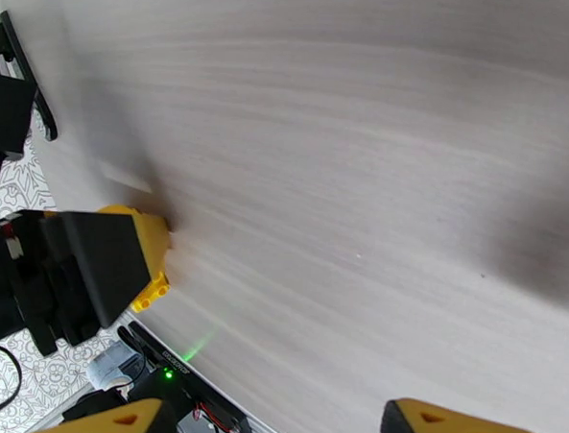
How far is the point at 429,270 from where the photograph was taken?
11.6 cm

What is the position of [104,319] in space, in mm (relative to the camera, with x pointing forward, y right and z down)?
(178, -88, 50)

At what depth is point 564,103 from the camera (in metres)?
0.07

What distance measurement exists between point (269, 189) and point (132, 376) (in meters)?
0.49

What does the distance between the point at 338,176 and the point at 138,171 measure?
14.2 centimetres

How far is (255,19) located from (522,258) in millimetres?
101

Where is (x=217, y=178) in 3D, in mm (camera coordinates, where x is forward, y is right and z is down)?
(168, -28, -16)

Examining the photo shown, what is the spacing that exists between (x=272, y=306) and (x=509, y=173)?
136 mm

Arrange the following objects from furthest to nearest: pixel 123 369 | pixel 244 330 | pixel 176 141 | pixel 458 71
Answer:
pixel 123 369 > pixel 244 330 > pixel 176 141 > pixel 458 71

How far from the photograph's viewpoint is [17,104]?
0.572ft

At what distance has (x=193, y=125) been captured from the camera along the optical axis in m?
0.16

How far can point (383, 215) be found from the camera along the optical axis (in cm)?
11.8

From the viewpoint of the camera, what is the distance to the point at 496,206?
0.296 ft

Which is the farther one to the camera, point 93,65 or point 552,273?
point 93,65

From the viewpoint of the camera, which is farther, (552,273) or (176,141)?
(176,141)

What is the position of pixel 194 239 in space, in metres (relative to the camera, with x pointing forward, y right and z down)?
(0.215, -0.049, 0.012)

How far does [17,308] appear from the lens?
0.17 metres

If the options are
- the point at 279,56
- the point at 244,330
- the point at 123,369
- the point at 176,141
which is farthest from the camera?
the point at 123,369

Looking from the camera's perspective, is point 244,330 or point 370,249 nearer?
point 370,249

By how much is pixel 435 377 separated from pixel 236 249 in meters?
0.10

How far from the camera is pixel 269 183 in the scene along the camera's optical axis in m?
0.15

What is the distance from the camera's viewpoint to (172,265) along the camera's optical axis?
0.853ft

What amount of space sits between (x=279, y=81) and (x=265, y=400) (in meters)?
0.24
